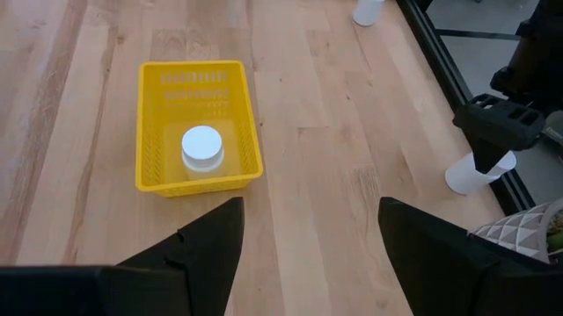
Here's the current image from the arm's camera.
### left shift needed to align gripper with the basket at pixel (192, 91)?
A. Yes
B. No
A

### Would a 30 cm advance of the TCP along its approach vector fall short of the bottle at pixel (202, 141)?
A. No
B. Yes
A

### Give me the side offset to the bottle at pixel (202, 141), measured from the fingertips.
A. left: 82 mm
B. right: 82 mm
A

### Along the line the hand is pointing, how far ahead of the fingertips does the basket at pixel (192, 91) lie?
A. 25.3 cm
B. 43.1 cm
A

